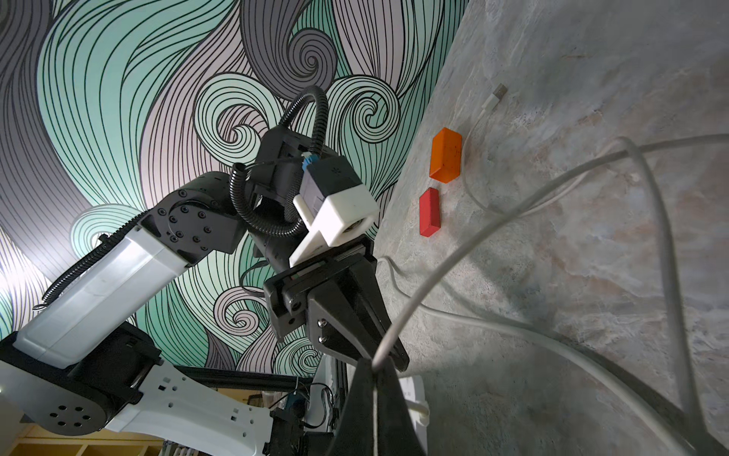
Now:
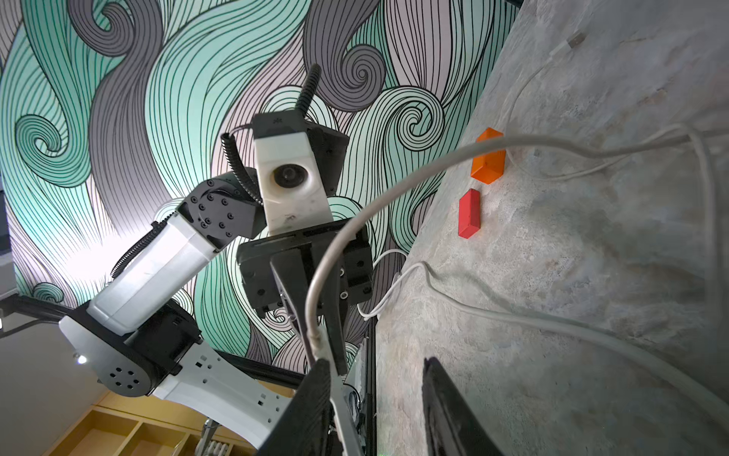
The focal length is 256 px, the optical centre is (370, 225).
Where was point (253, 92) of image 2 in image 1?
[184, 80]
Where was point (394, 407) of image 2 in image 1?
hidden
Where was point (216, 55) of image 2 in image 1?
[132, 33]
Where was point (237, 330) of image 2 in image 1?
[191, 340]
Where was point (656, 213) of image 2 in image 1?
[595, 230]
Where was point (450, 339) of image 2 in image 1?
[417, 336]
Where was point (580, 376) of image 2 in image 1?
[534, 376]
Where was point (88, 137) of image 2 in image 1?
out of view
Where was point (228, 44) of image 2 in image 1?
[146, 20]
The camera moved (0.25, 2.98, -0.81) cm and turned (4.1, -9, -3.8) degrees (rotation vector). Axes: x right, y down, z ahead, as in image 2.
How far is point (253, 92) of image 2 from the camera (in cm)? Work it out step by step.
Match in image 1: (184, 80)
Lens distortion: small, but non-square pixels can throw off triangulation
Depth ≈ 54.2 cm
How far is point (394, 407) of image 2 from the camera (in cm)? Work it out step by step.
Match in image 1: hidden, so can't triangulate
Depth ≈ 38.6 cm
